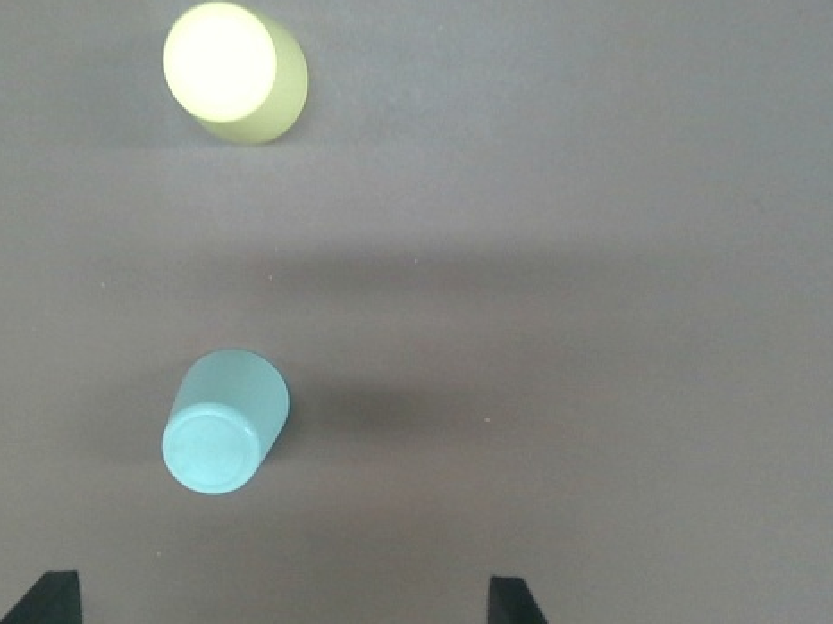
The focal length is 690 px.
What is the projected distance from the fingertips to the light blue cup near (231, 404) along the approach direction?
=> 23 centimeters
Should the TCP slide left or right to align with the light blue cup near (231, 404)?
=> left
